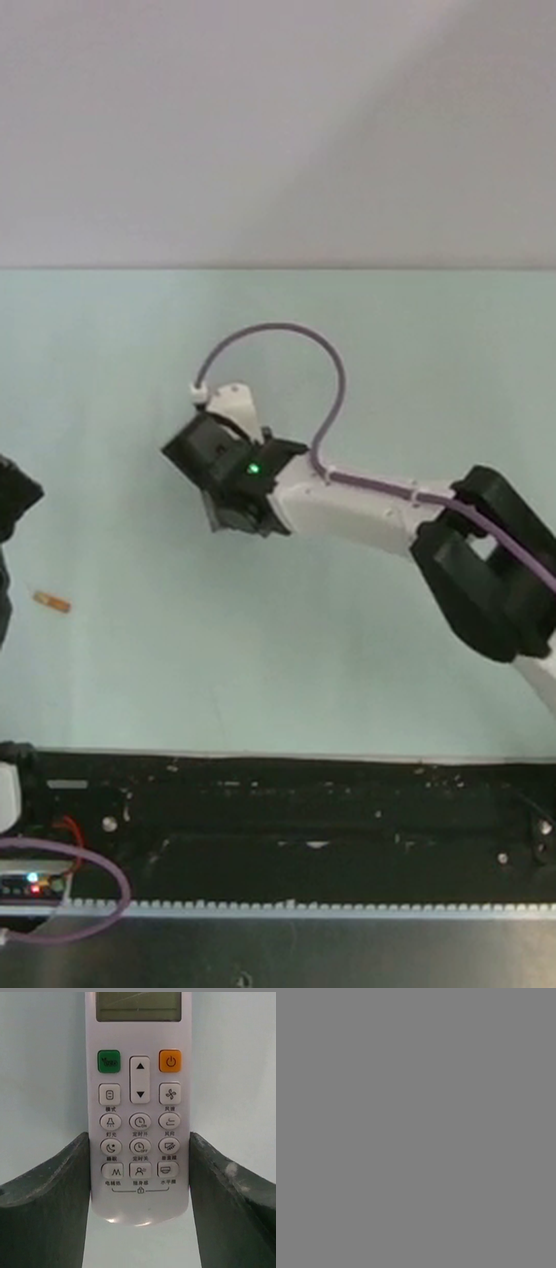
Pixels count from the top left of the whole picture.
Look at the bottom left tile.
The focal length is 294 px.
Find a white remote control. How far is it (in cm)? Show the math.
Location: (139, 1044)
Edges: (87, 1084), (190, 1083)
Apparent span = sqrt((190 - 87)^2 + (1084 - 1083)^2) = 103 px
Physical span ≈ 4.2 cm
Depth = focal length * physical span / apparent span = 294 * 4.2 / 103 = 12.0 cm
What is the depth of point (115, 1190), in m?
0.077
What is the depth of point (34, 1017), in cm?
13.9
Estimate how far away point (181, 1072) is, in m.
0.119
